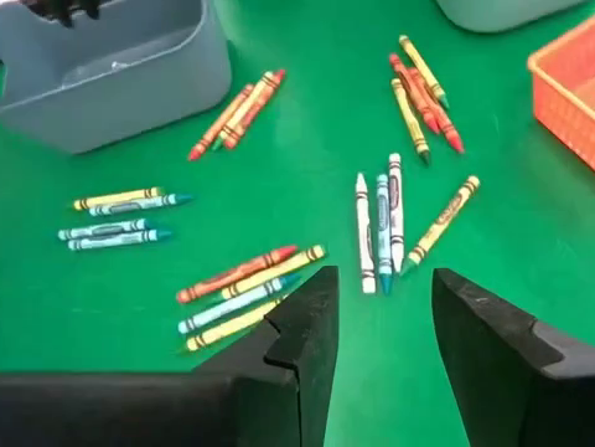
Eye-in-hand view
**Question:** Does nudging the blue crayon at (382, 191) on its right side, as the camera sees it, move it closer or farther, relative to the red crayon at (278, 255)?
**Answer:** Closer.

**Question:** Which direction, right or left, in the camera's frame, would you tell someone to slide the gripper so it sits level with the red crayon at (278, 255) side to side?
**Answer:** Left.

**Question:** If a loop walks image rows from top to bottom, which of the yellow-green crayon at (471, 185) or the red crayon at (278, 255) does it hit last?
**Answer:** The red crayon.

